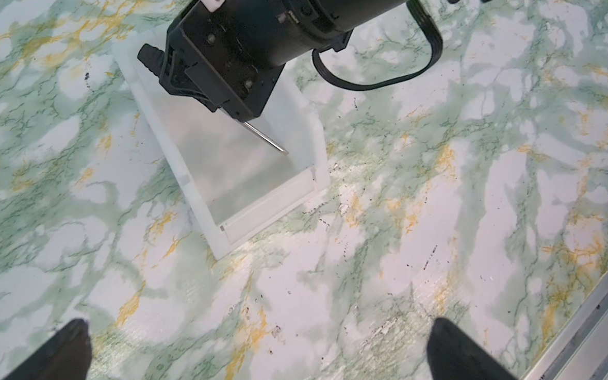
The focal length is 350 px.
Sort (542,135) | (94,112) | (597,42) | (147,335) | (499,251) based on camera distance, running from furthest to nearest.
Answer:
(597,42), (542,135), (499,251), (94,112), (147,335)

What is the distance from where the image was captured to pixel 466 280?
1.233ft

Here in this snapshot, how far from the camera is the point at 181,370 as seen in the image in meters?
0.291

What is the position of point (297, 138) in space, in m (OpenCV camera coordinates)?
(-0.006, -0.045, 0.314)

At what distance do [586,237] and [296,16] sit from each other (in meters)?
0.415

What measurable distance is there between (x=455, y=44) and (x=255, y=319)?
382 millimetres

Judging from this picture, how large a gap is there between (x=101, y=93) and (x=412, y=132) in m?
0.332

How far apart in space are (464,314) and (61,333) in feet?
1.173

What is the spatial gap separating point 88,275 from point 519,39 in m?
0.558

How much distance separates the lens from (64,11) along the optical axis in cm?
32.2

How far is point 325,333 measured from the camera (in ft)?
1.077

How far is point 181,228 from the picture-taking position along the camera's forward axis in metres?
0.313

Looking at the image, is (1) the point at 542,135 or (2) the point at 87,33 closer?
(2) the point at 87,33

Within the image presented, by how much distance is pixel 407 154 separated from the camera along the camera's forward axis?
391 millimetres

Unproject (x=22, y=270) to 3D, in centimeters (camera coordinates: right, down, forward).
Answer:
(-23.6, 6.4, 27.1)

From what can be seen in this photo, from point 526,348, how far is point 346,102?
10.78 inches

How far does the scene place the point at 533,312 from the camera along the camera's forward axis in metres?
0.387

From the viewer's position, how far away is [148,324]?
0.953 feet

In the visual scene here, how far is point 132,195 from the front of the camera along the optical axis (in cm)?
30.6

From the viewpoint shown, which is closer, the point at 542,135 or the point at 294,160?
the point at 294,160

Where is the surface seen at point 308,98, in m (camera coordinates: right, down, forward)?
(0.004, -0.095, 0.375)

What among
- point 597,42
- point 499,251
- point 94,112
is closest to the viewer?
point 94,112

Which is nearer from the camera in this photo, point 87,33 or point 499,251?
point 87,33
